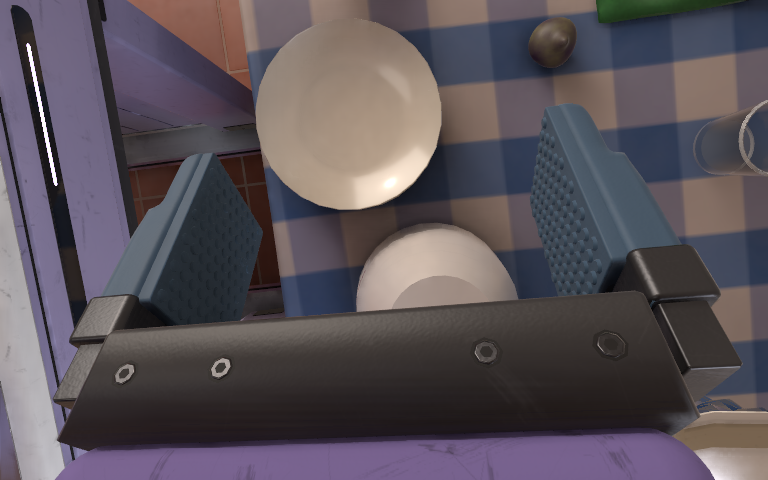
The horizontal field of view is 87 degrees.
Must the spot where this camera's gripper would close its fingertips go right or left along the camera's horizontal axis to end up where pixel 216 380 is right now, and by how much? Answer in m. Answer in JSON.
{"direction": "left", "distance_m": 0.027}

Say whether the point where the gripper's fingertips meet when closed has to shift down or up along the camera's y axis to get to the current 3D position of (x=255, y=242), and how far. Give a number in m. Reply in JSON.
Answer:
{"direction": "down", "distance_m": 0.020}

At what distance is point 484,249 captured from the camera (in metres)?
0.365

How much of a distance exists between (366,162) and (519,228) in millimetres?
176

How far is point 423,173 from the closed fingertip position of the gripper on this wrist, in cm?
30.4

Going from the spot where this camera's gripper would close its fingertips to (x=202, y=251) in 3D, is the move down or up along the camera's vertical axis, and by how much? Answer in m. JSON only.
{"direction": "down", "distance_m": 0.023}

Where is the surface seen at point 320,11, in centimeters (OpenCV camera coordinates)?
(-6.5, -23.4, 41.5)

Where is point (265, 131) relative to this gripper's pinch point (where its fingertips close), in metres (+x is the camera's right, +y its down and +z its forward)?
(-0.109, -0.080, 0.244)

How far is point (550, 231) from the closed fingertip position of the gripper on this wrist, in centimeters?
5.3

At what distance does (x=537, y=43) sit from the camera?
384 millimetres

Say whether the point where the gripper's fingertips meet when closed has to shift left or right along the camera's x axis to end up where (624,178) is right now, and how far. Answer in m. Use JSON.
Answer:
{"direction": "right", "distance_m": 0.052}

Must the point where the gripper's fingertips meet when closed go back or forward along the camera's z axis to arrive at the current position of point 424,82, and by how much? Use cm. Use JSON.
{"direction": "forward", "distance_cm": 23.5}

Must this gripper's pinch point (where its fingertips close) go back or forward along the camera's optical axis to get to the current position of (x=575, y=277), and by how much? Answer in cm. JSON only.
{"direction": "back", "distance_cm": 3.2}

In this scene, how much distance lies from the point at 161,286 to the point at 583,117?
4.34 inches

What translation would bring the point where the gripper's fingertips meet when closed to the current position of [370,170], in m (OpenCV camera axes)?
(-0.012, -0.046, 0.253)

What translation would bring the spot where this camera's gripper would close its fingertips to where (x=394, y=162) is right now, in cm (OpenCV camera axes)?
(1.0, -5.3, 24.8)

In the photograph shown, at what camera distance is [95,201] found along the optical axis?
34.0cm

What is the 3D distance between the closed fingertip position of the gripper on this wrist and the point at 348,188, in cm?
25.4

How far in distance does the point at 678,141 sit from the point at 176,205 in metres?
0.476

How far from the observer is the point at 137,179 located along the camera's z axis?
121.4cm
